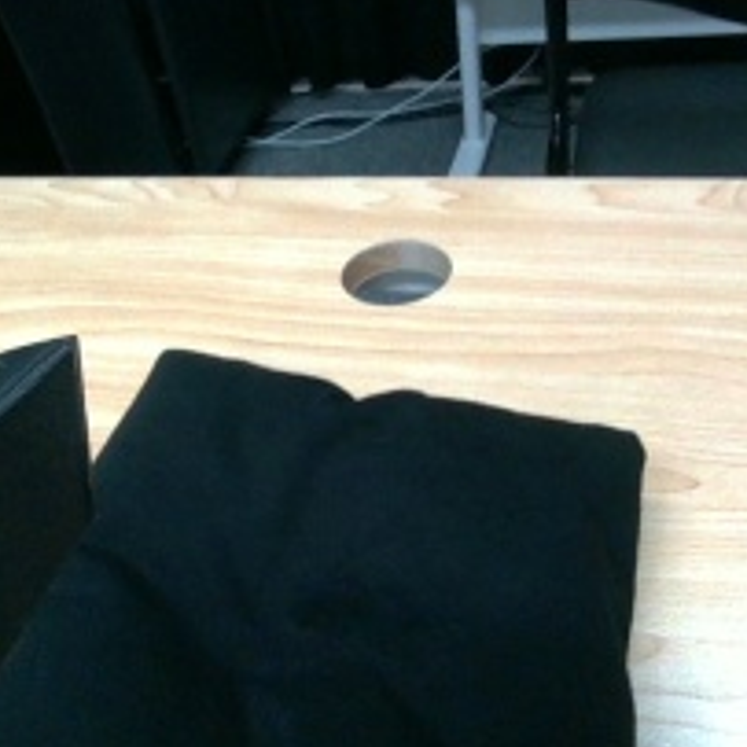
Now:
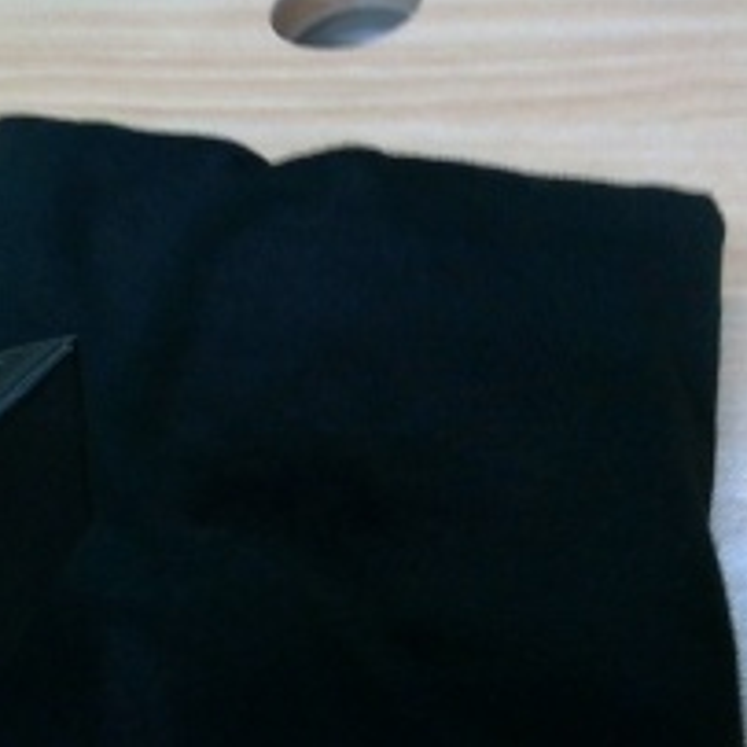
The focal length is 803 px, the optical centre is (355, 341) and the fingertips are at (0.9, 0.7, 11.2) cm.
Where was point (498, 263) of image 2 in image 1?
[497, 471]
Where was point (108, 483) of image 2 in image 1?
[247, 598]
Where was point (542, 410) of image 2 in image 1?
[521, 563]
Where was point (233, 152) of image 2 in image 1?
[331, 390]
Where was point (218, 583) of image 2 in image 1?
[318, 662]
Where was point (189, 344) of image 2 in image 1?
[301, 512]
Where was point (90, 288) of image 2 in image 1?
[240, 474]
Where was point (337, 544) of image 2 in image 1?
[394, 639]
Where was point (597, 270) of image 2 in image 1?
[558, 478]
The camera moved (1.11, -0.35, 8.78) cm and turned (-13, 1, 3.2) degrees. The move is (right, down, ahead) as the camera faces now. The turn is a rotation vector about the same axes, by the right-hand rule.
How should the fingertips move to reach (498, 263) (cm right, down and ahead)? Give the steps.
In image 1: (497, 471)
Lens distortion: small, but the point shifts too little to triangulate reliably
Depth by eye ≈ 13.8 cm
Right of the camera = (x - centre x) × depth / focal length = (498 - 355) × 13.8 / 803 = 2.5 cm
Down from the camera = (y - centre y) × depth / focal length = (263 - 341) × 13.8 / 803 = -1.3 cm
Offset = (right, down, depth) - fingertips = (2.5, -1.3, 13.8) - (0.9, 0.7, 11.2) = (1.6, -2.0, 2.6) cm
Between the fingers? no
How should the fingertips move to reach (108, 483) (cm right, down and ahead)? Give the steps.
In image 1: (247, 598)
Lens distortion: small
With the camera's turn undone = (247, 598) rotated by (13, -1, -3.2) degrees = (247, 414)
Parallax in x = 247 - 108 = 139 px
Pixels from centre = 247 - 355 = -108 px
Depth = (focal length × move right - pixels from centre × move ahead) / parallax = (803 × 1.11 - (-108) × 8.78) / 139 = (891.33 - (-948.24)) / 139 = 1839.57 / 139 = 13.2 cm
Right of the camera = (x - centre x) × depth / focal length = (108 - 355) × 13.2 / 803 = -4.1 cm
Down from the camera = (y - centre y) × depth / focal length = (483 - 341) × 13.2 / 803 = 2.3 cm
Offset = (right, down, depth) - fingertips = (-4.1, 2.3, 13.2) - (0.9, 0.7, 11.2) = (-5.0, 1.6, 2.0) cm
Between the fingers? no
